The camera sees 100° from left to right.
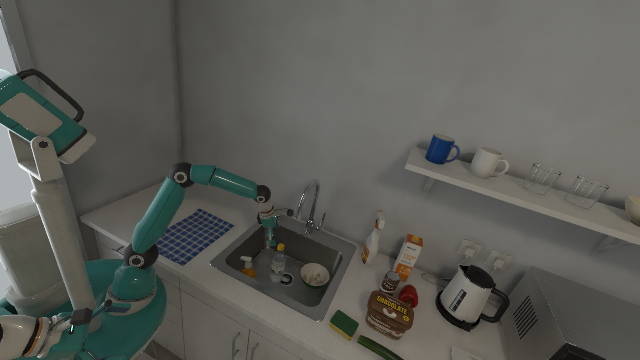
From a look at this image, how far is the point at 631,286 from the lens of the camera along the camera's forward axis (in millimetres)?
1035

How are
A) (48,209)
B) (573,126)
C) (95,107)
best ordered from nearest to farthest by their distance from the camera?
(48,209) < (573,126) < (95,107)

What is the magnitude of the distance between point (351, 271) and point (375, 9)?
3.648 feet

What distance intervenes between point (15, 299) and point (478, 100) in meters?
1.706

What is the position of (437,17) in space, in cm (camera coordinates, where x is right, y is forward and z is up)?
(42.1, 96.4, 58.2)

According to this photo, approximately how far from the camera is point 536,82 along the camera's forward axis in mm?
923

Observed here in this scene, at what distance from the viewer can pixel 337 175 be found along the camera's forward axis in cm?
135.4

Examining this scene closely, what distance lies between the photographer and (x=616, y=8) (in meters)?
0.792

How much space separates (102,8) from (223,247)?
1114mm

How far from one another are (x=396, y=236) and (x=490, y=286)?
0.435 metres

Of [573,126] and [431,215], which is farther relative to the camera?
[431,215]

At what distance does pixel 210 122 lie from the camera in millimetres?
1549

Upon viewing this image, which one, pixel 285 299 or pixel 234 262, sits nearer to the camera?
pixel 285 299

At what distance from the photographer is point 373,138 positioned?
1.214m

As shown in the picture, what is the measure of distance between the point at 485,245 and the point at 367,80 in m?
0.891

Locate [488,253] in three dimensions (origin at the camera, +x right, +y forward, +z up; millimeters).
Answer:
(753, 1202, -329)

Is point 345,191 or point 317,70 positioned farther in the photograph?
point 345,191

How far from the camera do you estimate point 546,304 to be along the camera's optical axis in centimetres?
92.1

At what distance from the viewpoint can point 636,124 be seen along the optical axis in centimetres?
86.5

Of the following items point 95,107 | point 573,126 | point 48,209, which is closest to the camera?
point 48,209

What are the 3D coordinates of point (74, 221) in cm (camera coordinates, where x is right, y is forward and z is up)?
(-114.0, 124.9, -19.3)

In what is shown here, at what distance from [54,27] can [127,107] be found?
394 mm

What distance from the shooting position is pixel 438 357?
0.977 meters
